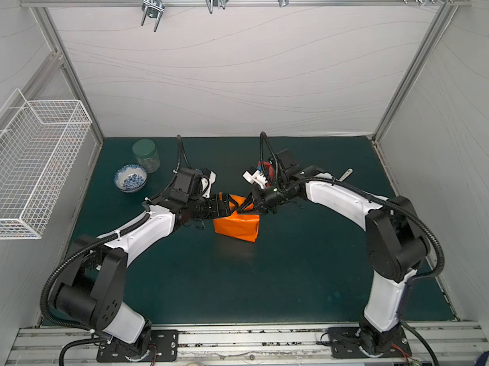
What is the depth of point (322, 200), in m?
0.642
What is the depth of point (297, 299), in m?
0.831
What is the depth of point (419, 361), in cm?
73.0
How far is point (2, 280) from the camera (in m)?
0.712
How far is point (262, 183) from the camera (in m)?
0.834
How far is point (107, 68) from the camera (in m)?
1.018
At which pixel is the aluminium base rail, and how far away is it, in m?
(30, 347), 0.760 m
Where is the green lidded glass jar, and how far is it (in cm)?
(145, 151), 105.6 cm
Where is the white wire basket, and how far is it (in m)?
(0, 187), 0.682 m
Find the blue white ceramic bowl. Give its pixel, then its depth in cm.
(130, 178), 109.5 cm
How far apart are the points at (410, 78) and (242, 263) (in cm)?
87.5
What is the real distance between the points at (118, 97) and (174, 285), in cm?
70.0
